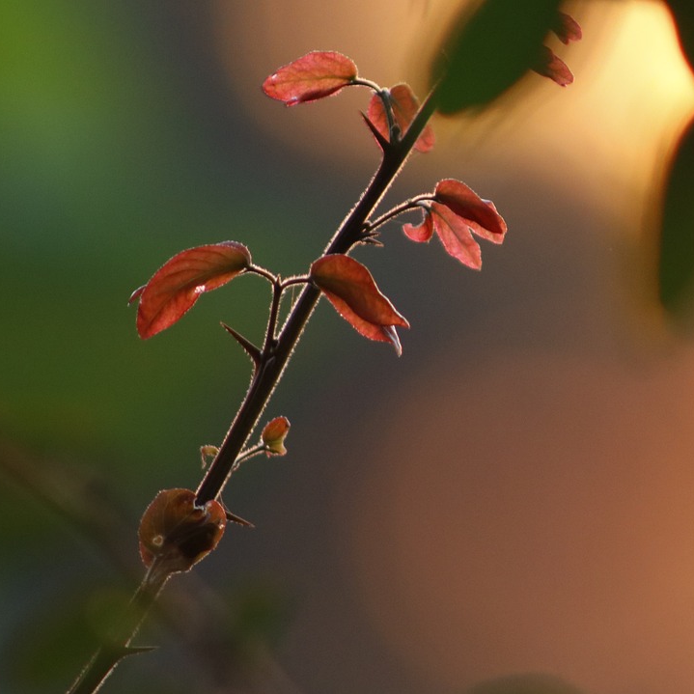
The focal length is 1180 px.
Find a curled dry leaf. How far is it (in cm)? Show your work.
Pixel: (186, 283)
Edge pixels: (136, 319), (241, 243)
Size in the image = √((241 − 136)² + (319 − 243)²) = 130 px
True size ≈ 2.0 cm
Distance from the camera = focal length × true size ÷ size in the image = 1180 × 2.0 ÷ 130 = 18.2 cm
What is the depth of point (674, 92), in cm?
15.2
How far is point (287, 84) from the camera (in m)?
0.201
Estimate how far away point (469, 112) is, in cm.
13.2
